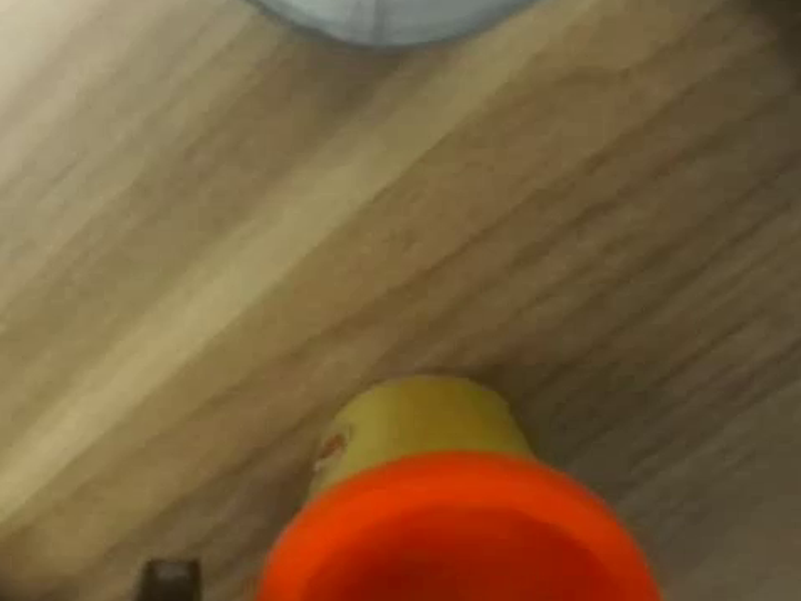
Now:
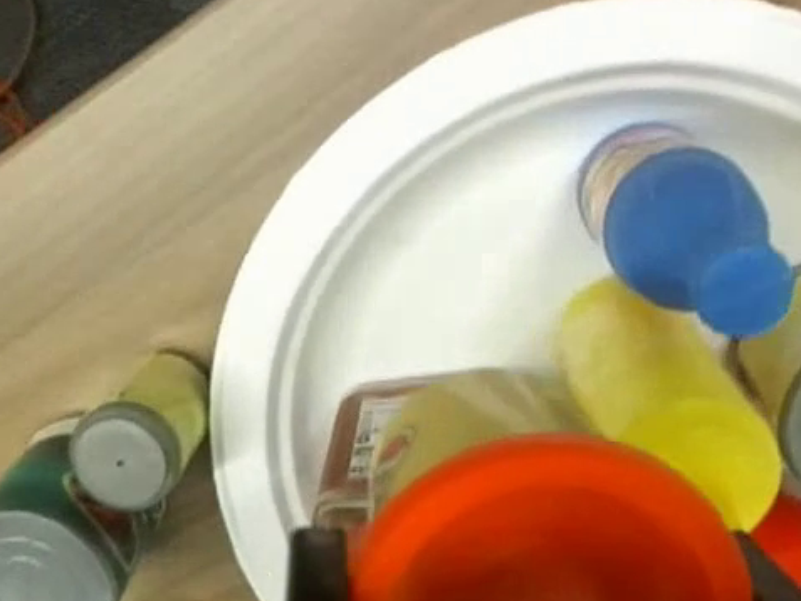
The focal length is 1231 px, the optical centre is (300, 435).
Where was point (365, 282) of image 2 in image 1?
out of view
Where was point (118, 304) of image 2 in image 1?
out of view
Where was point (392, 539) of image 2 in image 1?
moved
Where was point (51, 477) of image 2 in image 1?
out of view
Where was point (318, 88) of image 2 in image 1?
out of view
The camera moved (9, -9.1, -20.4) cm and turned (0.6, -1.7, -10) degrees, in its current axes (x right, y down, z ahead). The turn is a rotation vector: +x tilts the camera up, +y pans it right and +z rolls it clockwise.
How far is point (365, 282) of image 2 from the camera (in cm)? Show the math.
In image 1: out of view, so can't triangulate
Estimated depth ≈ 32.9 cm
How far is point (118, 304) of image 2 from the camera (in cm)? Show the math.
In image 1: out of view, so can't triangulate
Estimated depth ≈ 34.6 cm
